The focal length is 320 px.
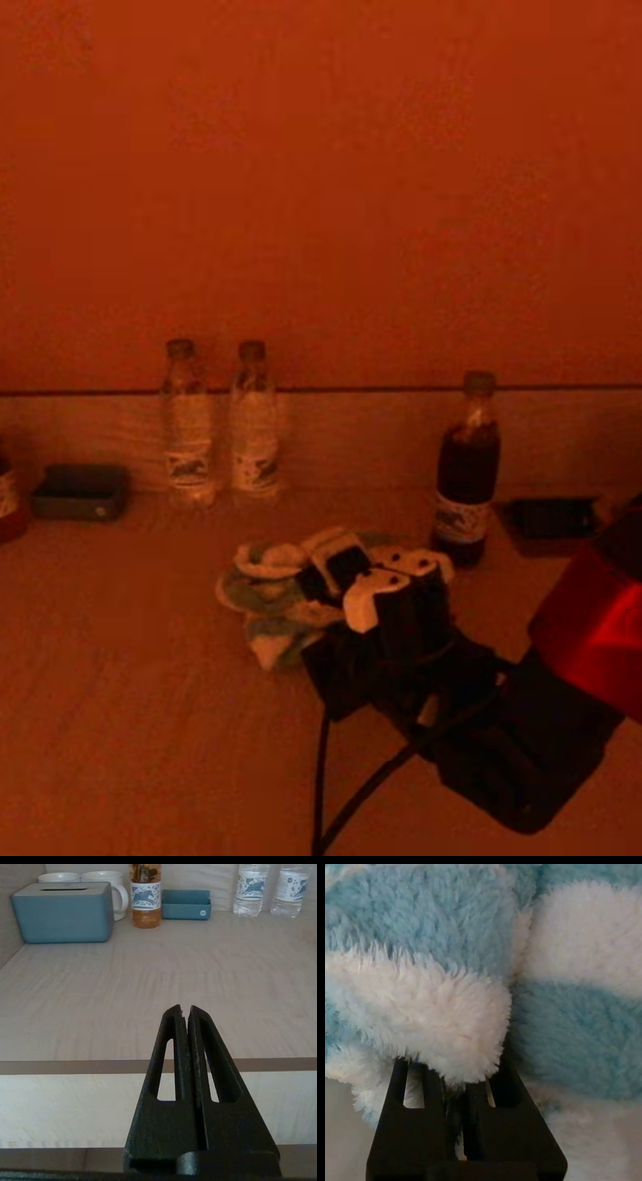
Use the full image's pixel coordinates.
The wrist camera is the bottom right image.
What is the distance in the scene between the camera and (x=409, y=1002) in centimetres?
8.9

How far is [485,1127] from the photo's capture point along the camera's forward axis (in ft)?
0.258

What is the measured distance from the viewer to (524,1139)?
0.251 feet

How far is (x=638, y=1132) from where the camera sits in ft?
0.609

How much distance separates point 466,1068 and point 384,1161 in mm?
37

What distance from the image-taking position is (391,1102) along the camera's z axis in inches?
3.19

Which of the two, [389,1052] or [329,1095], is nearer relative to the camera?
[389,1052]

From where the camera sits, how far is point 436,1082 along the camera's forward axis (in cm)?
9.2

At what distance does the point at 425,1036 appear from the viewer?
9.2 cm

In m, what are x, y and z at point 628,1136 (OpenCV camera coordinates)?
(0.075, 0.060, 0.182)

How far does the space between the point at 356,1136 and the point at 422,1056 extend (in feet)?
0.187

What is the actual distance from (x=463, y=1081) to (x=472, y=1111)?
0.012 m

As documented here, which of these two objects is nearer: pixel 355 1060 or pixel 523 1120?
pixel 523 1120

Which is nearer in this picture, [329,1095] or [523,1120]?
[523,1120]

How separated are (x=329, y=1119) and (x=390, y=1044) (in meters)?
0.054

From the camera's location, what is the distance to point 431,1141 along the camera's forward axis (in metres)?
0.071

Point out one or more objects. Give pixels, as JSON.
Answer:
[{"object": "cloth", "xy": [422, 974]}]

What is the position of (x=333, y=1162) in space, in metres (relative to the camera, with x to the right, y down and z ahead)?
(-0.059, 0.056, 0.116)
